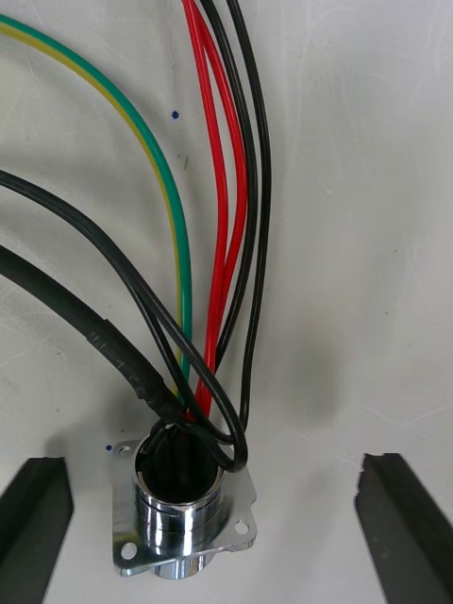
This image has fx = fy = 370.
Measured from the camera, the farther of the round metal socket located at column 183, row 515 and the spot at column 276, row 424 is the spot at column 276, row 424.
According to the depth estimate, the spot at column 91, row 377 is 9.1 cm from the camera.
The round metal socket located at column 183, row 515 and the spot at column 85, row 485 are 3.2 cm apart.
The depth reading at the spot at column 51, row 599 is 10.1 cm.
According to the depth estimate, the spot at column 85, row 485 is 9.6 cm from the camera.
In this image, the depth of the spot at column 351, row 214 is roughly 9.5 cm.
